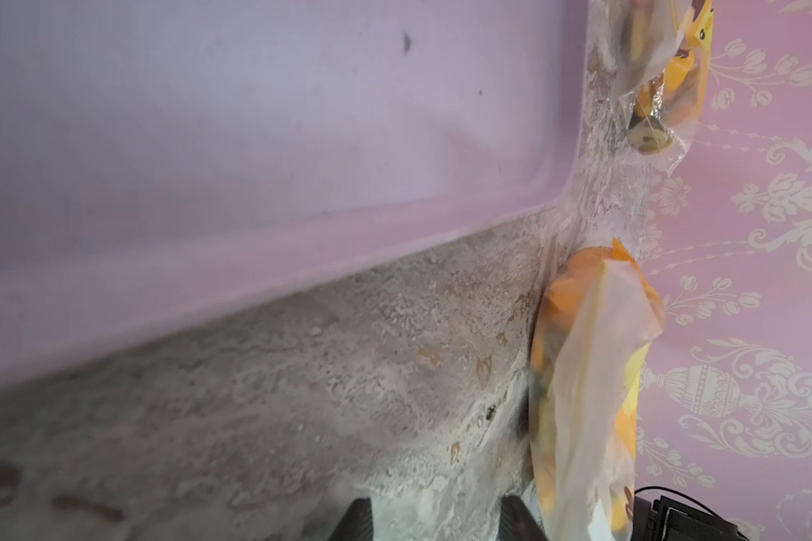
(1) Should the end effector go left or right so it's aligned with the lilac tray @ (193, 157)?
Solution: left
